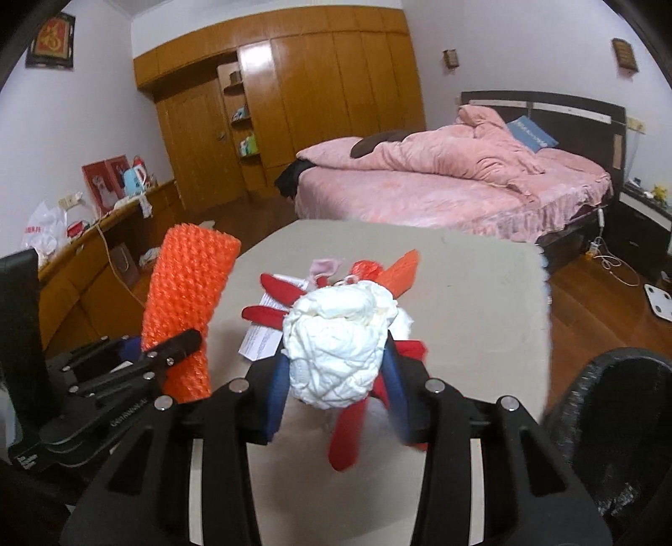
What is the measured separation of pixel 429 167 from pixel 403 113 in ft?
8.626

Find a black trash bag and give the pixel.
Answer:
(612, 420)

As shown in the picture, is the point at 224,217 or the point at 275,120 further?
the point at 224,217

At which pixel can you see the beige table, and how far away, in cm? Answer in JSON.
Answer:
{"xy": [461, 302], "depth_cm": 31.0}

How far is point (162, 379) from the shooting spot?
118mm

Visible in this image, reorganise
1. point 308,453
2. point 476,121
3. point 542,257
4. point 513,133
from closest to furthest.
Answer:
point 308,453
point 542,257
point 476,121
point 513,133

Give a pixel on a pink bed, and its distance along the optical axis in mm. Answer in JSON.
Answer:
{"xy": [440, 185], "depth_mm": 891}

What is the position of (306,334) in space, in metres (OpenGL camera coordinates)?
(-0.012, -0.023, -0.100)

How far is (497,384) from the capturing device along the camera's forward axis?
0.661ft

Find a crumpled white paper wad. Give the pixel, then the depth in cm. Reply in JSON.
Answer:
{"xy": [339, 336], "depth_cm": 9.8}

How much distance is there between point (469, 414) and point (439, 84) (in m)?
3.629

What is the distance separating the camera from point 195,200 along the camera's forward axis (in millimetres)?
3225

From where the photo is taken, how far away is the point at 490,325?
26.6cm

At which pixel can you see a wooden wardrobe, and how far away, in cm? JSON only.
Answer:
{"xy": [315, 96], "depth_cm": 254.7}

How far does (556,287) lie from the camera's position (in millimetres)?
904

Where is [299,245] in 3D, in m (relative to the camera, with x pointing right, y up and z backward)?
(-0.080, 0.063, -0.536)

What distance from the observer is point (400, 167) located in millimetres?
1121

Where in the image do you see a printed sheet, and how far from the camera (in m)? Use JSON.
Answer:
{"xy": [260, 340], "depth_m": 0.261}

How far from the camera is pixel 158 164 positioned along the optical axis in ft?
8.260

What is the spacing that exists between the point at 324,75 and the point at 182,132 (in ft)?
6.763

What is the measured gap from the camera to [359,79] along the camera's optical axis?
2.547 meters

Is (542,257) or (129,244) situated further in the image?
(129,244)

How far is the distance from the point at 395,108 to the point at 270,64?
1734 millimetres
